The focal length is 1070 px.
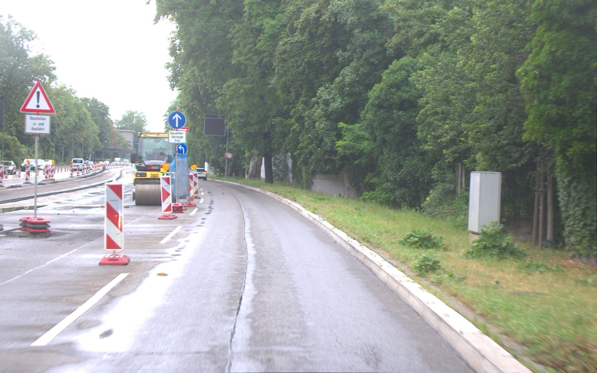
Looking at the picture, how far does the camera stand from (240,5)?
249 ft

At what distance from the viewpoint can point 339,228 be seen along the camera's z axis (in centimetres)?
2394

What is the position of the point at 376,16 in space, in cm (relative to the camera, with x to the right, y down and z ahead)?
(328, -679, 4367)

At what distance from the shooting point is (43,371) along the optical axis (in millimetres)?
7865

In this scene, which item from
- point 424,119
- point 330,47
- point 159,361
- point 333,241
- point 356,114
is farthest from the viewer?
point 330,47

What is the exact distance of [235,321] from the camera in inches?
413

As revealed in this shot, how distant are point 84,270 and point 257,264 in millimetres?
2687

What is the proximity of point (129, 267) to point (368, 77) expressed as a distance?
29591mm

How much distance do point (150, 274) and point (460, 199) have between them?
60.1 ft

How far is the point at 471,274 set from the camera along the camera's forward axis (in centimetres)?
1424

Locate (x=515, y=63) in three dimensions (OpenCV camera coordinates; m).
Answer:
(4.12, -2.22, 20.00)

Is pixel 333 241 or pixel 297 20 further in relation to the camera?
pixel 297 20

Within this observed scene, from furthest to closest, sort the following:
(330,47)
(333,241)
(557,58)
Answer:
(330,47), (333,241), (557,58)

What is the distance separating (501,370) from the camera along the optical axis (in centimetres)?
754

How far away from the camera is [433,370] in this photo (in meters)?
8.31

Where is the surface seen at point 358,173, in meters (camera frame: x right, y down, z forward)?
(3.14, -0.46, 53.78)

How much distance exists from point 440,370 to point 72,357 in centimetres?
289

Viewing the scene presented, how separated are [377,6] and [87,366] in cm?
3682

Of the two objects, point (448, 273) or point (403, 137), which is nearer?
point (448, 273)

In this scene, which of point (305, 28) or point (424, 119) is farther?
point (305, 28)

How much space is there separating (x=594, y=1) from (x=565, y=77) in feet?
4.13

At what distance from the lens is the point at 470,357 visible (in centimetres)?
849

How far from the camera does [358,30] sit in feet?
162
